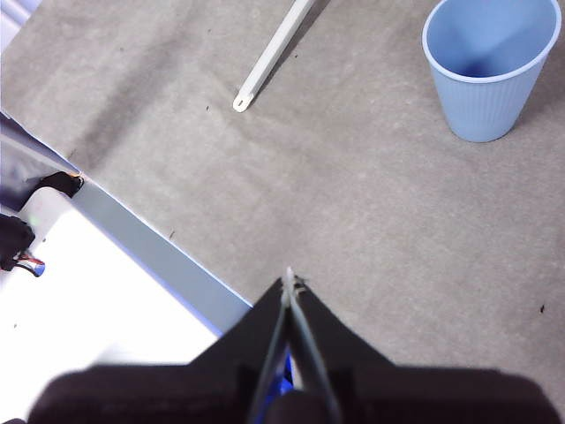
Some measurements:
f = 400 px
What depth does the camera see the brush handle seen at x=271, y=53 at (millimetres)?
It's roughly 462 millimetres from the lens.

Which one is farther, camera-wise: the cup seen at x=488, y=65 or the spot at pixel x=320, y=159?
The spot at pixel x=320, y=159, I'd say.

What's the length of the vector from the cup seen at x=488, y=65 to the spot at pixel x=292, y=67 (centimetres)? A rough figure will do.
About 21 centimetres apart.

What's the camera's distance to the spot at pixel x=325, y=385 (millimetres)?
Depth: 76 millimetres.

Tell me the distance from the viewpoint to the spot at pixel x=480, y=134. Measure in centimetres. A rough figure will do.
Roughly 33 centimetres.

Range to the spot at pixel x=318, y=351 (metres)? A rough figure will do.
That's 0.08 metres.

